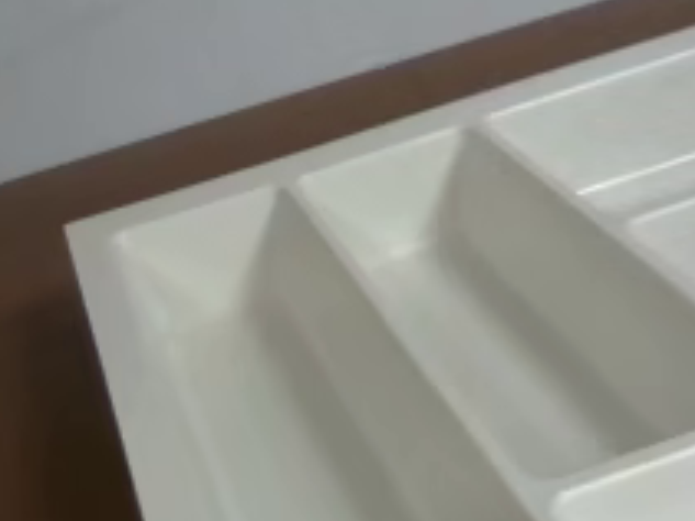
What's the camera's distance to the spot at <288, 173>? Estimated at 44 cm.
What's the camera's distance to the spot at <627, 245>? Estimated at 36 cm.
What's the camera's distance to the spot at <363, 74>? Estimated at 64 cm.
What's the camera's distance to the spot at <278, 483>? Estimated at 36 cm.
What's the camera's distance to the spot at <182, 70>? Estimated at 60 cm.
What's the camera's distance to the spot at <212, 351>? Estimated at 43 cm.
